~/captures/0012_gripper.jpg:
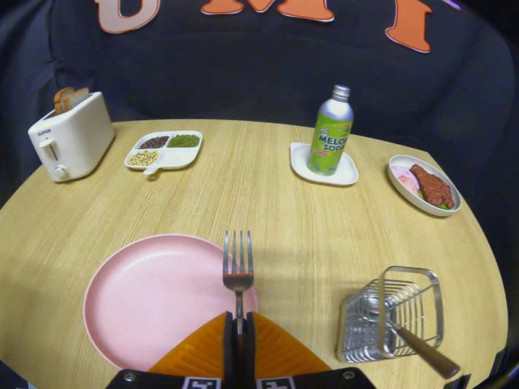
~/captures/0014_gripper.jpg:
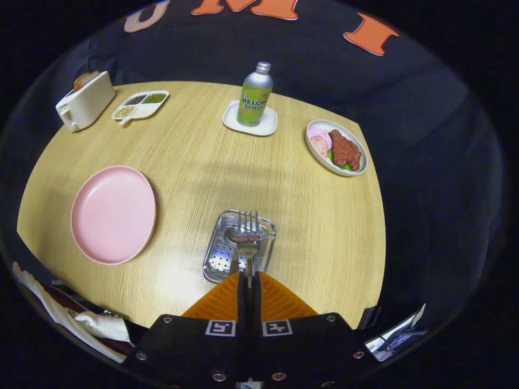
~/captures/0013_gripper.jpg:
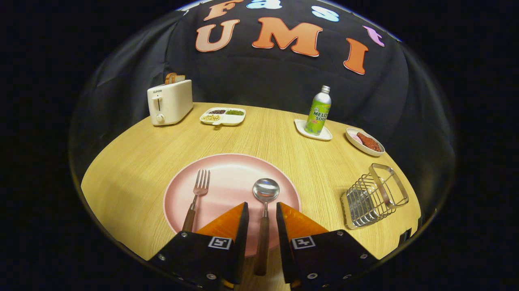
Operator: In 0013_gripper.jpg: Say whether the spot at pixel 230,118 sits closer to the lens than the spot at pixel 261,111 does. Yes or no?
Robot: yes
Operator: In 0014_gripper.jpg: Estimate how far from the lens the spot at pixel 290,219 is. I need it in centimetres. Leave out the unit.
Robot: 32.5
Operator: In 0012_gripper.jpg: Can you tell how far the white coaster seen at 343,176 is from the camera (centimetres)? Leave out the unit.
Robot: 44.7
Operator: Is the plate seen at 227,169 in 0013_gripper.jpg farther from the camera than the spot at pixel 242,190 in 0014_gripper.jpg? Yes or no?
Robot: no
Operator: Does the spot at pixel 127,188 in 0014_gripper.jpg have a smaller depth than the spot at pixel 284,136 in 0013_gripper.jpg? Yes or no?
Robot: yes
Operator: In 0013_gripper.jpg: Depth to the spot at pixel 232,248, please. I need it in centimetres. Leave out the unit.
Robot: 6.1
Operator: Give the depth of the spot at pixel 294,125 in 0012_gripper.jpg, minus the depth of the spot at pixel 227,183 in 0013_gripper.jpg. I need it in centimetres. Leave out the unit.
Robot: 46.5
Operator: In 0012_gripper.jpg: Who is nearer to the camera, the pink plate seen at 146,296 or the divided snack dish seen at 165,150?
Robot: pink plate
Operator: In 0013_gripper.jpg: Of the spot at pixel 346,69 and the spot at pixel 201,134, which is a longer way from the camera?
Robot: spot at pixel 346,69
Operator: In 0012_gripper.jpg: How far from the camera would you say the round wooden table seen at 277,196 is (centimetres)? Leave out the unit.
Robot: 39.6
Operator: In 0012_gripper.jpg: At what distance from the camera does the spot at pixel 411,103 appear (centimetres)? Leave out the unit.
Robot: 55.2
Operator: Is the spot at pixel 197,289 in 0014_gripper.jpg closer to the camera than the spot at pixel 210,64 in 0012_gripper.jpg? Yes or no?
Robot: yes
